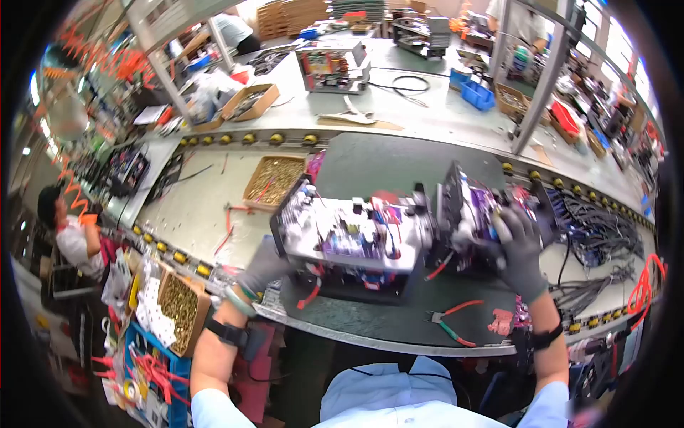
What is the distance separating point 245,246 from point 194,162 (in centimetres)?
60.6

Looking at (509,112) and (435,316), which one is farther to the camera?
(509,112)

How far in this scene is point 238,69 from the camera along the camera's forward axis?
3.344 feet

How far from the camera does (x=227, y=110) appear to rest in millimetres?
888

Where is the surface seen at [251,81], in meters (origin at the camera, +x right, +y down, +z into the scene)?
(-0.525, -0.762, 1.073)

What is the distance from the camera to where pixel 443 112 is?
2.423 feet

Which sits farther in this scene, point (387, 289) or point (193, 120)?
point (193, 120)

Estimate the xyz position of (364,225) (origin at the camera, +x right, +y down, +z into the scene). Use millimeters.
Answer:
(46, 30, 395)

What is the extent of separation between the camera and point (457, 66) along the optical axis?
0.967m

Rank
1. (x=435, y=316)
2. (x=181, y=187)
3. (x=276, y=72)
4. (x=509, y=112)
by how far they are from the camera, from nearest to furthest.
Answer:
1. (x=435, y=316)
2. (x=509, y=112)
3. (x=181, y=187)
4. (x=276, y=72)

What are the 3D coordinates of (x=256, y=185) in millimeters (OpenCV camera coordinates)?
(-296, -81, 736)

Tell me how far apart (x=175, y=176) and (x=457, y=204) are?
3.958ft

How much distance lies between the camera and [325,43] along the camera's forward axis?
74.8cm

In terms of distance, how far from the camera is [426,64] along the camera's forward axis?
98.6cm

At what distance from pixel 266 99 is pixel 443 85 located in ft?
2.756

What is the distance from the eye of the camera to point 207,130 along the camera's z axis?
2.928ft

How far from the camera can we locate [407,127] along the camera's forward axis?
70.4 cm

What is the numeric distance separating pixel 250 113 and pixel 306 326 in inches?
32.94

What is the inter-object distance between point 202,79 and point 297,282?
1.171 metres

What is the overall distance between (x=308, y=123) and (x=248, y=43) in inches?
70.25

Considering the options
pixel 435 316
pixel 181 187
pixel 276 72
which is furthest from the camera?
pixel 276 72

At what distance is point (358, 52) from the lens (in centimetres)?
67.0

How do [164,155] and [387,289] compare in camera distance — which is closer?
[387,289]
